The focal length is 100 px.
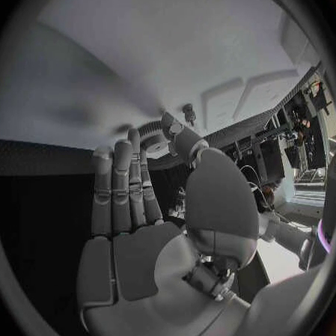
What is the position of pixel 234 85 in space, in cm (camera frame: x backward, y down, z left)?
(-8.4, -7.3, -7.5)

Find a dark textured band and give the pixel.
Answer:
(32,162)

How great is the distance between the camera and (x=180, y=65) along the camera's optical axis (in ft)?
0.196

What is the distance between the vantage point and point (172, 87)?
8.0 centimetres

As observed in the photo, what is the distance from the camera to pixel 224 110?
0.130 meters

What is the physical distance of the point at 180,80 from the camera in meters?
0.074

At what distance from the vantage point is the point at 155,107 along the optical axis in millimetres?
99

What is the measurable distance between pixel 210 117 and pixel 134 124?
4.43 inches

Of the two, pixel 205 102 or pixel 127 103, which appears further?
pixel 205 102

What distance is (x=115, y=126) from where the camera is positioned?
0.103m

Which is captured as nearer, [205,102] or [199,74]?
[199,74]

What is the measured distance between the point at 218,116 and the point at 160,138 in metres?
0.099

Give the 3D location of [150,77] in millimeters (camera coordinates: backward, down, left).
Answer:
(-63, -54, 13)

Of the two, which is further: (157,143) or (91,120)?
(157,143)

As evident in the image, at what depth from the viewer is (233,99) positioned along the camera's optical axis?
108 millimetres

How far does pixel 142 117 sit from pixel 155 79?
4.6cm

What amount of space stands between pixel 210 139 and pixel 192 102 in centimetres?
23.3

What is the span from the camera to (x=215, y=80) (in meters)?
0.080
